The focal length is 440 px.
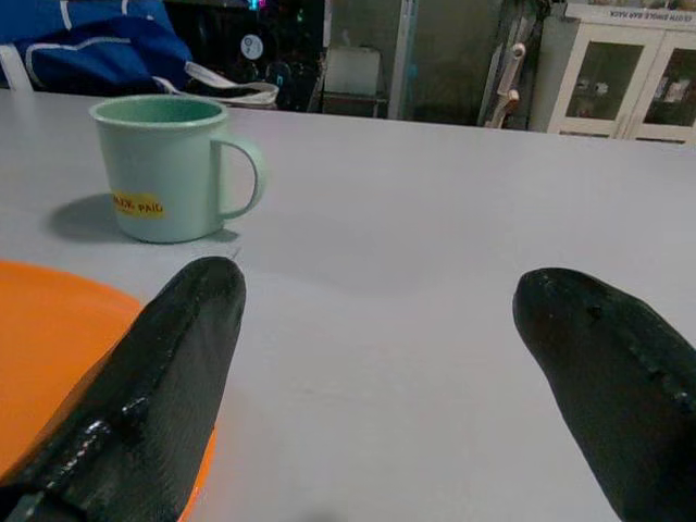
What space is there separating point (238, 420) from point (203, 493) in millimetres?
31

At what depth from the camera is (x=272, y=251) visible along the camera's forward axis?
0.950ft

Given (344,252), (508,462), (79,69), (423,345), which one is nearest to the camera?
(508,462)

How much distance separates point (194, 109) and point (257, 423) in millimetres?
231

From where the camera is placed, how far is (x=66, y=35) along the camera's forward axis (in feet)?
2.089

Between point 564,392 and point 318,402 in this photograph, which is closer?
point 564,392

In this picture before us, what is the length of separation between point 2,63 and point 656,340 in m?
0.822

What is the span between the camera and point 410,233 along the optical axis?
32.9 centimetres

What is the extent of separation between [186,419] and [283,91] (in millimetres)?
851

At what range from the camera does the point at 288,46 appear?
97.6 centimetres

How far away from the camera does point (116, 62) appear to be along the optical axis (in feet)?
2.197

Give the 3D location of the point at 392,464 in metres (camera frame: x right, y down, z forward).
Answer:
(0.016, 0.078, 0.164)

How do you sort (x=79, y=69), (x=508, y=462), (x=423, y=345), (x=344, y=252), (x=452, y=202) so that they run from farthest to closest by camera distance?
(x=79, y=69)
(x=452, y=202)
(x=344, y=252)
(x=423, y=345)
(x=508, y=462)

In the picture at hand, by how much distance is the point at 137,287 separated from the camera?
9.59 inches

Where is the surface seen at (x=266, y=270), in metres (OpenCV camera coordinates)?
(-0.050, 0.008, 0.270)

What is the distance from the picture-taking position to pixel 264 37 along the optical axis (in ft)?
2.968

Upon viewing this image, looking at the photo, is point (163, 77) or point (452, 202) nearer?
point (452, 202)

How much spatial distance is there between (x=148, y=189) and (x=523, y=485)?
249 mm

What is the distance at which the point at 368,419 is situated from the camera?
0.181 m

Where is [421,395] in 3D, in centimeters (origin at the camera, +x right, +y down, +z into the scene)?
(3.3, 6.1, 19.4)

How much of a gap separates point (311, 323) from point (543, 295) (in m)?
0.154

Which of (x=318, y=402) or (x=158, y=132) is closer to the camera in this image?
(x=318, y=402)

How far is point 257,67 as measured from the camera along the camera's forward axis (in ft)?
3.018
